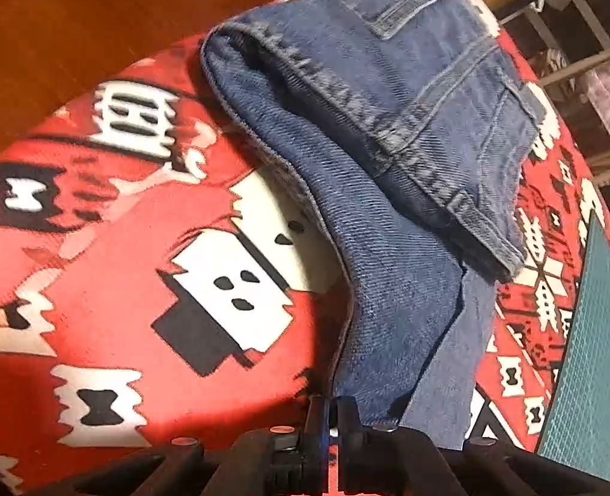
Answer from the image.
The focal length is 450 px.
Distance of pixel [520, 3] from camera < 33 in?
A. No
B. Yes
A.

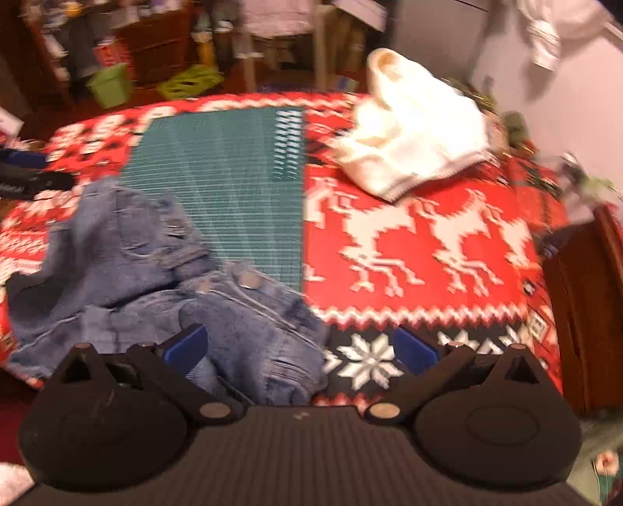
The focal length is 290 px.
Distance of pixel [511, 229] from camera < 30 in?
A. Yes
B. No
A.

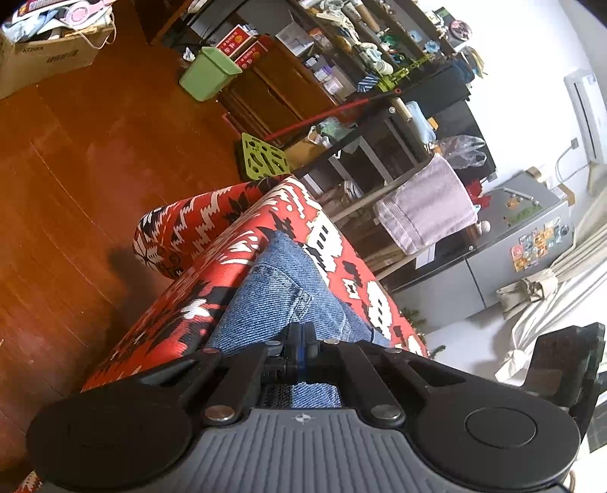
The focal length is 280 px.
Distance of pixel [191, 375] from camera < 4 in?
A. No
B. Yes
B.

